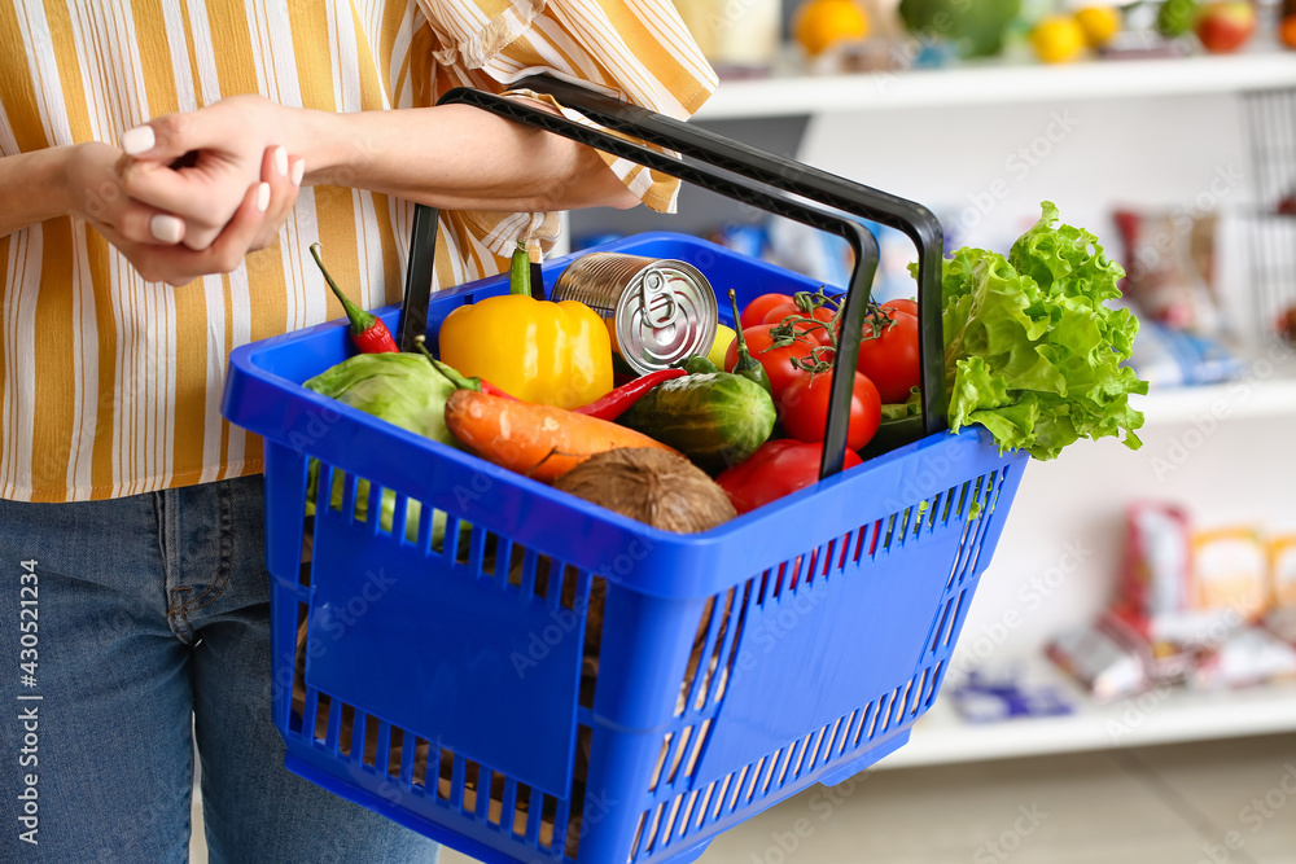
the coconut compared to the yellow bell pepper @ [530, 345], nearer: the coconut
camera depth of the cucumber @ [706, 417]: 111 centimetres
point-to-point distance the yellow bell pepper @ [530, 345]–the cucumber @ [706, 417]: 13 centimetres
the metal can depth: 122 centimetres
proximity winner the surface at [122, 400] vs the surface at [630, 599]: the surface at [630, 599]
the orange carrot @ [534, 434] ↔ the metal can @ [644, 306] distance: 18 centimetres
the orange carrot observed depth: 107 centimetres
